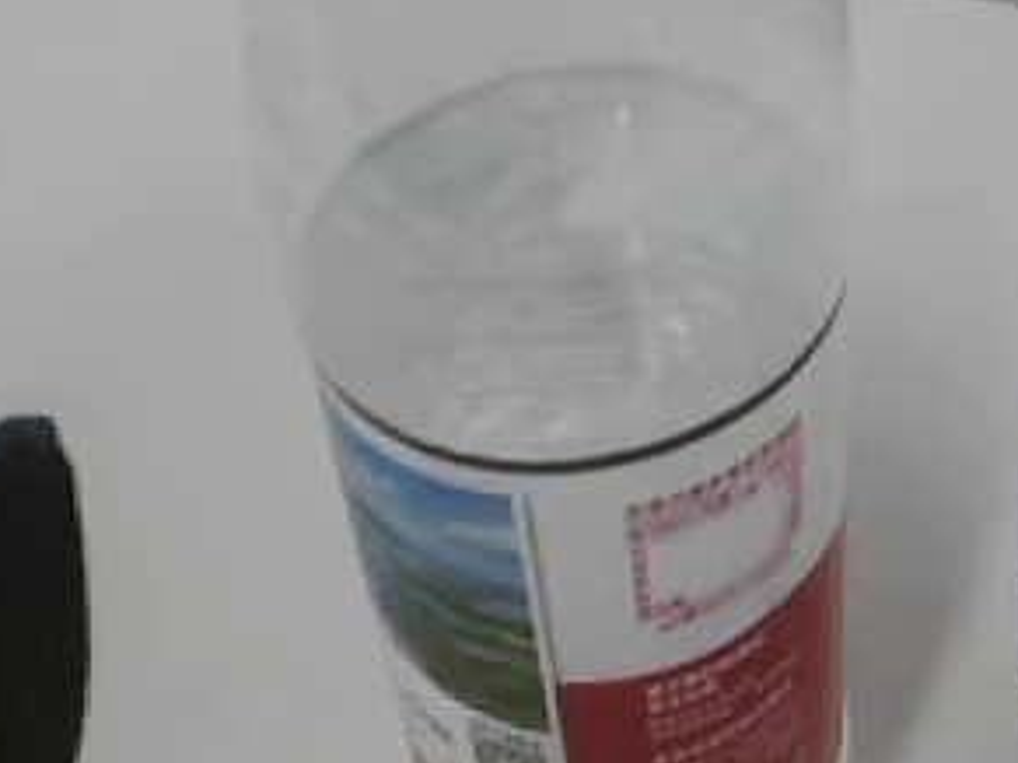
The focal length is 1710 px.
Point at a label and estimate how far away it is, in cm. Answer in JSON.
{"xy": [617, 652], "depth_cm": 19.2}
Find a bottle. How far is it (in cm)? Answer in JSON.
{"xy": [547, 1], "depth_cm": 15.5}
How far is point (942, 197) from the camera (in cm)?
37.3
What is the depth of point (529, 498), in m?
0.176
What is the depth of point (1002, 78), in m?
0.402
